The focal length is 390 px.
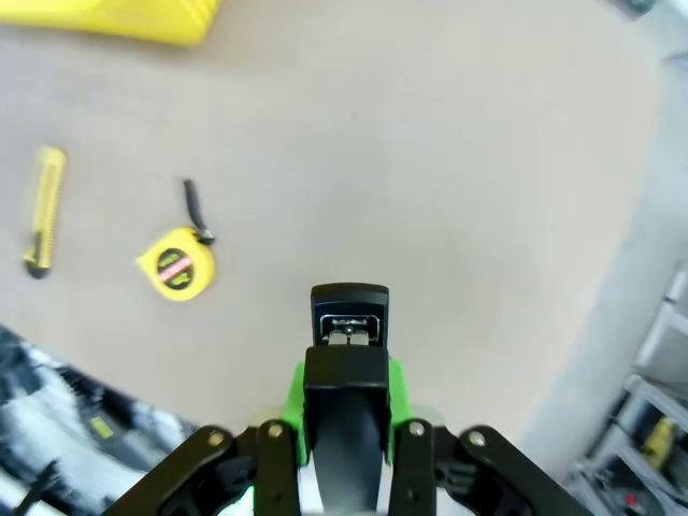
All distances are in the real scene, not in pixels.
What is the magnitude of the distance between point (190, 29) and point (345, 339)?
0.268 meters

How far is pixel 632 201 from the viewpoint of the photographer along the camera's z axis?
13.33 inches

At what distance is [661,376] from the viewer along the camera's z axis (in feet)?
4.774

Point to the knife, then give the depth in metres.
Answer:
(44, 209), 0.317 metres

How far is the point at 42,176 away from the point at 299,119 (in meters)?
0.282

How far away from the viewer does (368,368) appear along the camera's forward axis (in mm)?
121

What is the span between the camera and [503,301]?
36.2cm

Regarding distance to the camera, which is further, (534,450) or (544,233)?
(534,450)

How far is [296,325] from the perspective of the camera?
362mm

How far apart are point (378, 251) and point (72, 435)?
66.8cm

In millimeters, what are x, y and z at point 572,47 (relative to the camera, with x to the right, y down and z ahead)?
(225, -218, 294)

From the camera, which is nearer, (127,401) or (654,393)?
(127,401)

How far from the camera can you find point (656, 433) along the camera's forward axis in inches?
51.03

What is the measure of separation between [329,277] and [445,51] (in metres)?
0.230

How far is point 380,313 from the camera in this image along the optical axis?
15.2 centimetres

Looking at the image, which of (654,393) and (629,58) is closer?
(629,58)

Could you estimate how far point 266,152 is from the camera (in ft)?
1.049

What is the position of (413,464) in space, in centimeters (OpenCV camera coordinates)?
(1.8, 5.0, 9.0)
